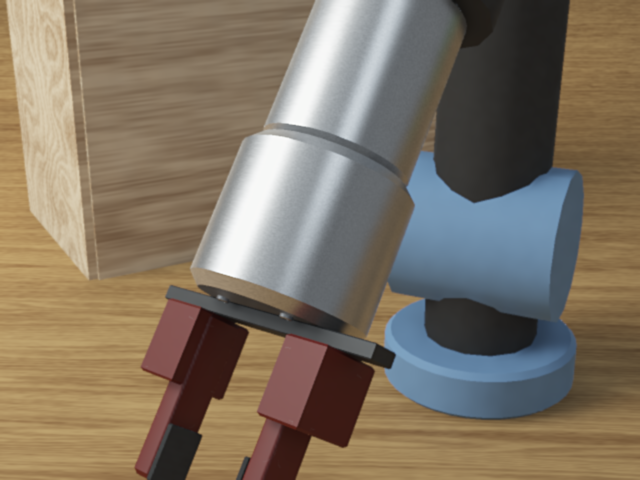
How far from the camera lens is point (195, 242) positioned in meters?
0.925

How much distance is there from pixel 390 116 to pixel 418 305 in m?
0.409

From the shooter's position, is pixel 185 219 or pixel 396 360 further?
pixel 185 219

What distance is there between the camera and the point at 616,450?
64.1 centimetres

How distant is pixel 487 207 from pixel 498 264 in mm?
37

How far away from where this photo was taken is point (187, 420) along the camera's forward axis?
0.382m

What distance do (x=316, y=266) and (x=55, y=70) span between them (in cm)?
58.2

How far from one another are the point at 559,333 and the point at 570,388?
0.039m

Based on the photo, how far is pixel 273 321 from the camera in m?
0.366

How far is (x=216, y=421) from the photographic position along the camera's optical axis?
67.4 cm

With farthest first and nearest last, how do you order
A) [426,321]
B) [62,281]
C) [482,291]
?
[62,281] → [426,321] → [482,291]

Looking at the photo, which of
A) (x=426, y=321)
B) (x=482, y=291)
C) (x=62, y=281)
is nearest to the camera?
(x=482, y=291)

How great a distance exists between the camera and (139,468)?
1.233ft

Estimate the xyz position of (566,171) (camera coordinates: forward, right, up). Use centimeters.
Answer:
(66.2, 16.1, 4.5)

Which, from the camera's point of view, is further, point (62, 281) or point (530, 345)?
point (62, 281)

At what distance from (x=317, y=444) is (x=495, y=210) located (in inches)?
7.39

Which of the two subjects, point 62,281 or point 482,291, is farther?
point 62,281

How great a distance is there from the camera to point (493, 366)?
2.202 feet

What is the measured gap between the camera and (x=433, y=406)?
2.230ft

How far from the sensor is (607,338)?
78.5cm

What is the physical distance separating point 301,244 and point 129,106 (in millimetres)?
541

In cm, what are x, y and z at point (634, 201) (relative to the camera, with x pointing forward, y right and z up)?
(108.1, 33.6, 4.1)

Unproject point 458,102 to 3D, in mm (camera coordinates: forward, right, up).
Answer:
(642, 88, 87)
